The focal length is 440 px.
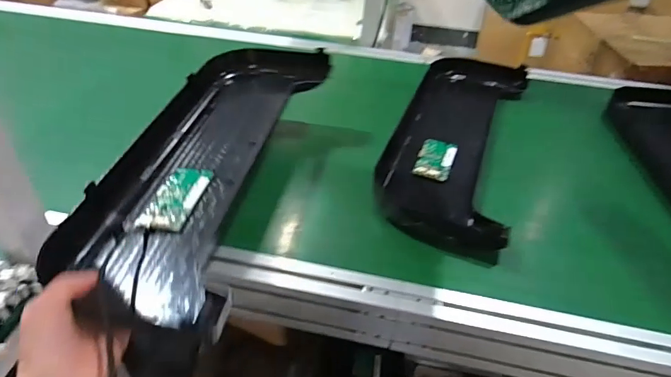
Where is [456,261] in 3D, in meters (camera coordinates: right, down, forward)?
(0.146, 0.087, 0.523)

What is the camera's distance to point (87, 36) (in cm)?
131.5

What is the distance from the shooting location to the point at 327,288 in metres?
0.50

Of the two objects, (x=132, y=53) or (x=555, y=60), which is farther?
(x=555, y=60)

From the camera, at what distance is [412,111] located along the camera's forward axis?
2.569ft

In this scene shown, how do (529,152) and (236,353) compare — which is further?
(236,353)

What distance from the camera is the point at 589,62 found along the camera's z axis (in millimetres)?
1889

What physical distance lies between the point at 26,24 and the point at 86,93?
0.25 m

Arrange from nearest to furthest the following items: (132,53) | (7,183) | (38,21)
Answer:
(7,183) → (38,21) → (132,53)

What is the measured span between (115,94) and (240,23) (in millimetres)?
608

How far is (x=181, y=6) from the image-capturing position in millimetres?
1154

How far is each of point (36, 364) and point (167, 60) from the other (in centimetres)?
128.1

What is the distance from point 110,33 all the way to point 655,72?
1.71 metres

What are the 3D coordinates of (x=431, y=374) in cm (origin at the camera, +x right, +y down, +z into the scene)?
(24.0, 46.8, 109.6)

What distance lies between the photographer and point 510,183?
924 millimetres

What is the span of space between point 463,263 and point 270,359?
713 mm

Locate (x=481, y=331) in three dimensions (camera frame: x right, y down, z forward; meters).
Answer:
(0.155, 0.151, 0.462)

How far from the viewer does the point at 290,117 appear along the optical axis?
728 mm

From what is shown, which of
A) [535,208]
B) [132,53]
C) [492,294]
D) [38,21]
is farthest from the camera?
[132,53]

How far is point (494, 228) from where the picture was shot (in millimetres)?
526

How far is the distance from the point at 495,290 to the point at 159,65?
1308 millimetres

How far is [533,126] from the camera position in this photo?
2.951ft

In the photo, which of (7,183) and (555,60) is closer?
(7,183)
